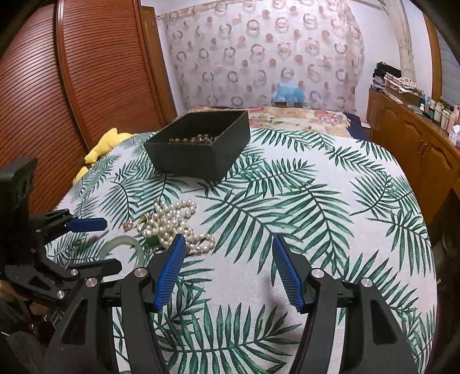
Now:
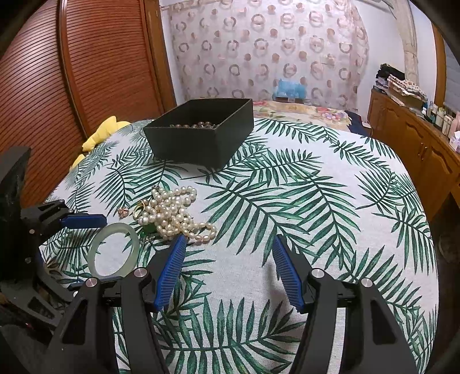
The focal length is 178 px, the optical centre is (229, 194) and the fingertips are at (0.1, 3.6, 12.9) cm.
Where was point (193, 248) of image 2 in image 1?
[194, 258]
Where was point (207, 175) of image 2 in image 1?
[205, 188]
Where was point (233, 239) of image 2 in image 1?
[231, 249]
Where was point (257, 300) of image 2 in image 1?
[253, 305]
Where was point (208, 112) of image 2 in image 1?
[206, 124]
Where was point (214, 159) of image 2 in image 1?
[212, 172]
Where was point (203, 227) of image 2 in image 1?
[203, 239]
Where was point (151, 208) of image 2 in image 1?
[154, 221]
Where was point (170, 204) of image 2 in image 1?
[172, 217]
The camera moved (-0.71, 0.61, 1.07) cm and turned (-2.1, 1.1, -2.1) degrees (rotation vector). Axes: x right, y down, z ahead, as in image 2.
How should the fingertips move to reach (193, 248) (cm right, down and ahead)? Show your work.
Same point in image 1: (194, 258)
Lens distortion: small
With the camera's turn undone = (194, 258) rotated by (2.1, -1.1, 2.1) degrees = (189, 250)
Shift in x = 189 - 193 = -4 px, too small to triangulate
Depth by eye ≈ 15.0 cm
Right of the camera ≈ -3.1 cm
Down from the camera ≈ 4.8 cm
From the fingertips = (right, down, depth) - fingertips = (-3.1, 4.8, 15.0) - (0.1, 3.6, 12.9) = (-3.2, 1.2, 2.1) cm
Would the fingertips close on that exact spot? no
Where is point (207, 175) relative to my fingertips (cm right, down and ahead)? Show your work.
Same point in image 1: (205, 188)
Lens distortion: small
With the camera's turn undone = (205, 188) rotated by (2.1, -1.1, 2.1) degrees = (202, 180)
Shift in x = 202 - 207 = -5 px, too small to triangulate
Depth by eye ≈ 22.0 cm
Right of the camera = (x - centre x) * depth / focal length = (207 - 229) * 22.0 / 178 = -2.7 cm
Down from the camera = (y - centre y) * depth / focal length = (175 - 194) * 22.0 / 178 = -2.3 cm
From the fingertips = (right, down, depth) - fingertips = (-2.7, -2.3, 22.0) - (0.1, 3.6, 12.9) = (-2.8, -5.9, 9.1) cm
Would the fingertips close on that exact spot? no
